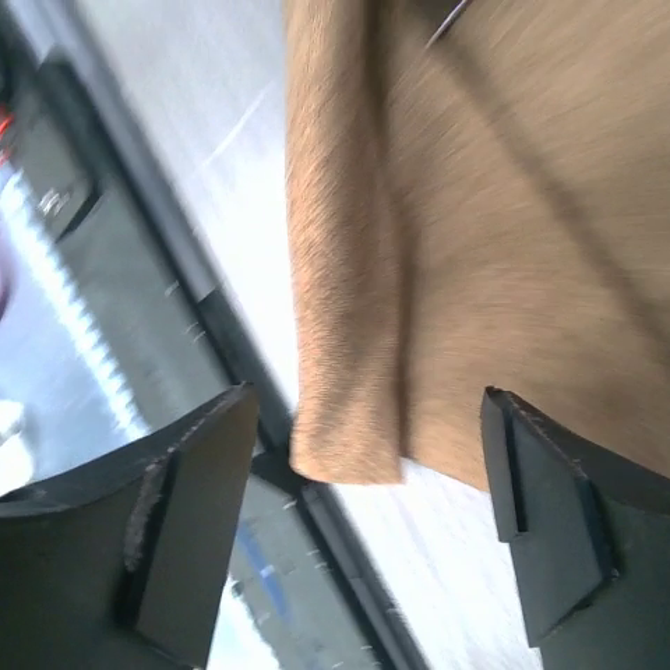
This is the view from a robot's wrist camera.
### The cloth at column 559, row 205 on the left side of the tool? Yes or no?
No.

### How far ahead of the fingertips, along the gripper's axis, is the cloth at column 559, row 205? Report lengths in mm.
41 millimeters.

